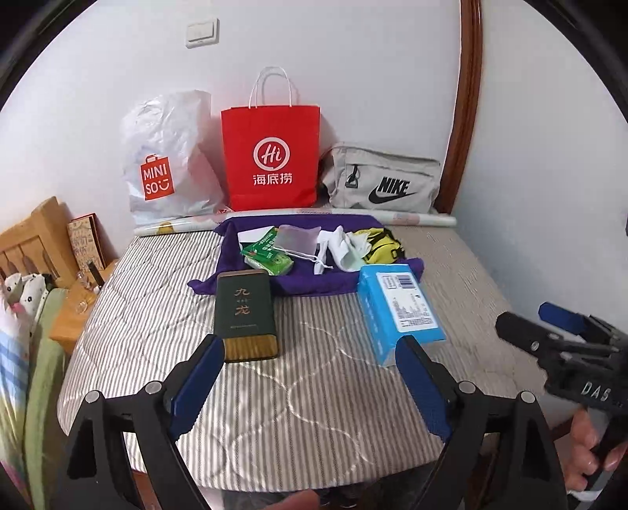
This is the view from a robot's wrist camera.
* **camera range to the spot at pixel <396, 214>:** 588 mm
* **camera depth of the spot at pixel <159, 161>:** 417 mm
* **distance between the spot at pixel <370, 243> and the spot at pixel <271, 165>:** 302 mm
